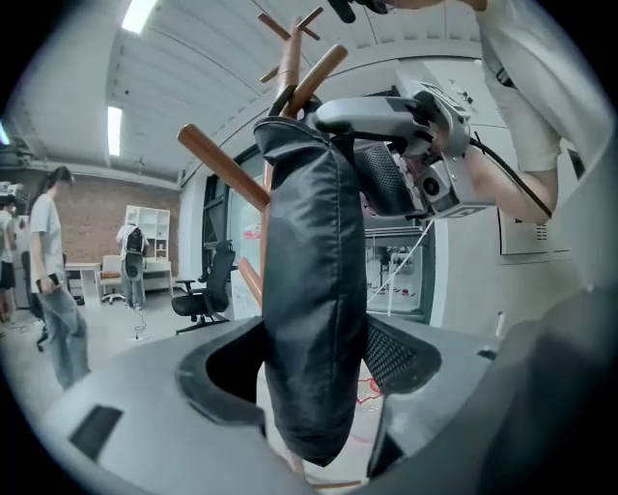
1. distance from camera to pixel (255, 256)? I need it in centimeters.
97.5cm.
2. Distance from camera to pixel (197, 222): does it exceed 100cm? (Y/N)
Y.
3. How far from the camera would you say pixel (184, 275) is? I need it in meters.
2.704m.
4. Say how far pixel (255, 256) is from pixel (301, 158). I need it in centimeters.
96.4cm.
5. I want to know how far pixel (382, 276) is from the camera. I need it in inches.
66.4in.
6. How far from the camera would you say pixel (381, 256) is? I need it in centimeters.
167.5cm.
